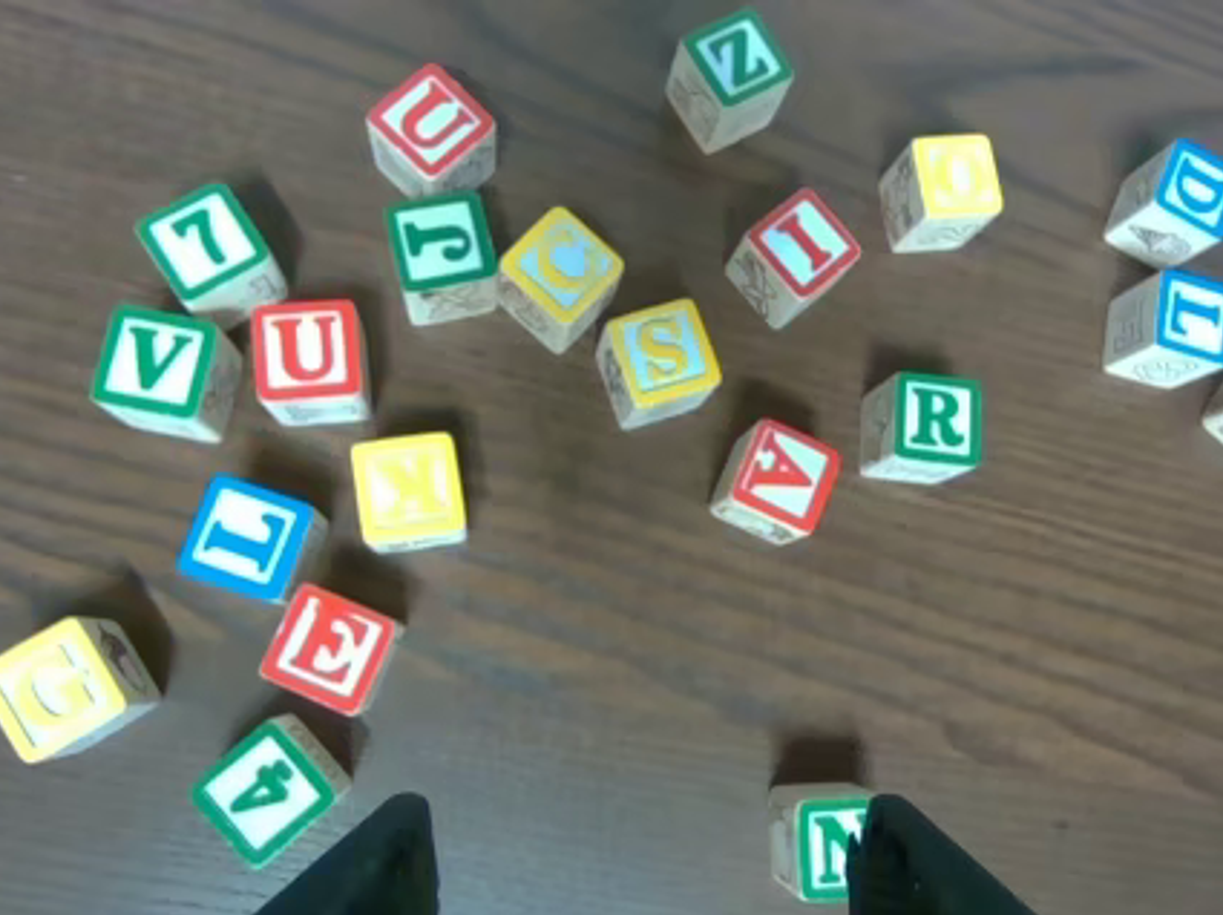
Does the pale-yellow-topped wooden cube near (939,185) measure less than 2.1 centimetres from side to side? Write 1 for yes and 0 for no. 0
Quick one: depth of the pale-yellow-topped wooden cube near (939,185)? 31.8 centimetres
